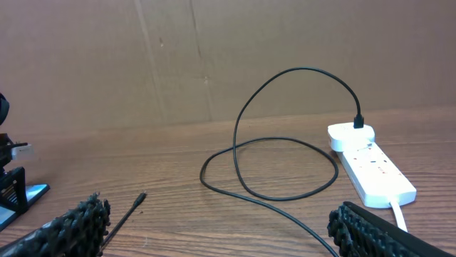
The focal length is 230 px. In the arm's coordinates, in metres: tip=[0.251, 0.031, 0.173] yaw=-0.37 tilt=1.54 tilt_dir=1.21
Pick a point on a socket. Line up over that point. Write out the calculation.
Socket: at (374, 168)
Where the gripper would land: below the image
Offset right in the image ~ 0.195 m
Offset up in the image ~ 0.211 m
Image right, in the arm's axes = (cos(yaw), sin(yaw)) = (cos(-0.37), sin(-0.37)) = (0.932, -0.362)
Image up, in the arm's axes = (-sin(yaw), cos(yaw)) = (0.362, 0.932)
Move = offset right * image right + offset up * image up = 0.195 * (0.932, -0.362) + 0.211 * (0.362, 0.932) = (0.258, 0.126) m
Target = tip + move = (0.251, 0.031) + (0.258, 0.126) = (0.509, 0.157) m
Length of the move = sqrt(0.258**2 + 0.126**2) = 0.287 m
Lined up to begin with (within 0.02 m)? 0.287 >= 0.02, so no
